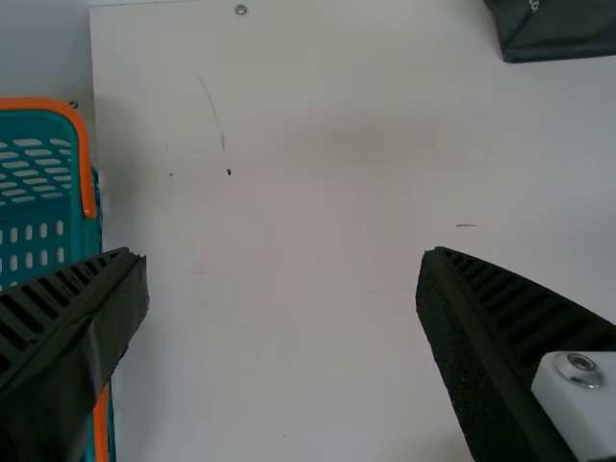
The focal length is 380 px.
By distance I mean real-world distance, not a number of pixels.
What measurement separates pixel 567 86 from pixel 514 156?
13.1 centimetres

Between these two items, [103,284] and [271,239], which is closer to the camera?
[103,284]

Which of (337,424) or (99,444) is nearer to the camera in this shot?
(99,444)

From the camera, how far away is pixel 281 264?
1.215ft

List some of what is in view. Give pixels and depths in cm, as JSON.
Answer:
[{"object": "basket", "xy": [81, 165], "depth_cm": 31.1}]

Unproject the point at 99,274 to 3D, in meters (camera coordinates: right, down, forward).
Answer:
(-0.054, 0.013, 0.096)

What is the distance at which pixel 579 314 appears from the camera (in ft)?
0.260

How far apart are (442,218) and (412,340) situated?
0.132 m

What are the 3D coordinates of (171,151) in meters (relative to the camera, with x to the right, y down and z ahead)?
(-0.143, -0.077, 0.392)

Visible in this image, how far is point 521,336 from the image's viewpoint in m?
0.078

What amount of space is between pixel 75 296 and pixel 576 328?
0.363ft

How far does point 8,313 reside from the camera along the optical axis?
8.0cm

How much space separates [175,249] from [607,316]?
17.67 inches

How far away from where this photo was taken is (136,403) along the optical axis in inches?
12.78

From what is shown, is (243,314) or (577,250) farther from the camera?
(577,250)

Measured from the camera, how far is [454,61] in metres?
0.458

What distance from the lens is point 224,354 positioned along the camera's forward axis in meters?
0.343

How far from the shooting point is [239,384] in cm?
33.7
